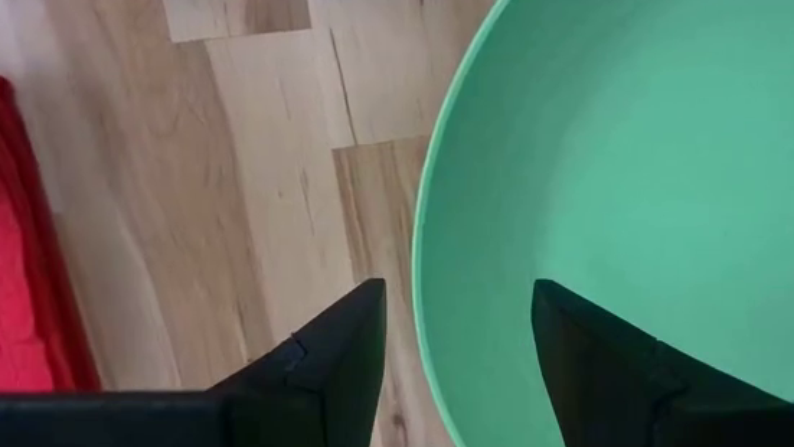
Query: left or right of the jaws: the red napkin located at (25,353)
Result: Left for the red napkin.
Query: How far does the camera sit from the red napkin, in m?
Result: Looks like 0.144 meters.
Query: For alignment with the red napkin, how much vertical motion in the tool frame does the gripper need, in m?
Result: Moving 0.032 meters down aligns it.
